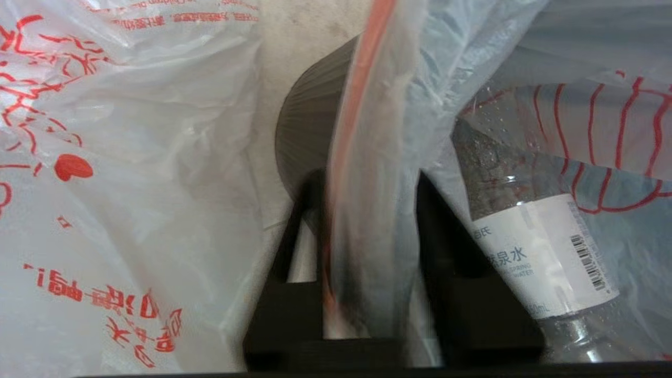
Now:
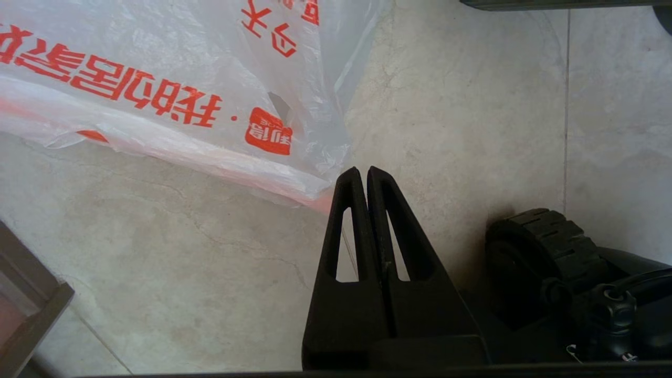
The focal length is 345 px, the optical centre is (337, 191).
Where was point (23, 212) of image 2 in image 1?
out of view
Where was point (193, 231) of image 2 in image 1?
out of view
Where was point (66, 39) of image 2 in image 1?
out of view
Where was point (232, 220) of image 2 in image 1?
out of view
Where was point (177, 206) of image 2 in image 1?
out of view
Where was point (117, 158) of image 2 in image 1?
out of view
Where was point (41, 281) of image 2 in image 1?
out of view
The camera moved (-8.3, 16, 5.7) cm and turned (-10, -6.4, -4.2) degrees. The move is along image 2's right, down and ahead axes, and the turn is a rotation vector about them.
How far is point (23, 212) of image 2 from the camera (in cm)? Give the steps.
In image 1: out of view, so can't triangulate
Depth by eye ≈ 35.9 cm
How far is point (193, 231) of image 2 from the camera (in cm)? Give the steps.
In image 1: out of view, so can't triangulate
Depth by eye ≈ 38.2 cm
